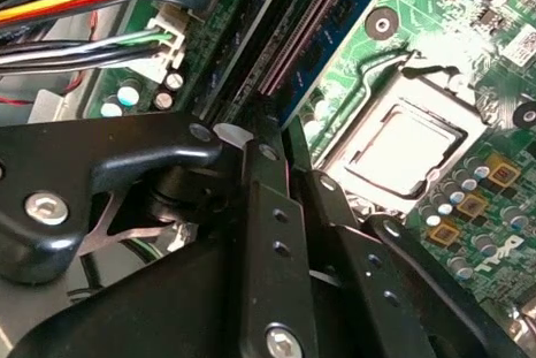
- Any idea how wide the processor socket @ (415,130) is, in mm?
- 55 mm
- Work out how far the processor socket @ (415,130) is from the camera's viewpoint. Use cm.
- 17.9 cm
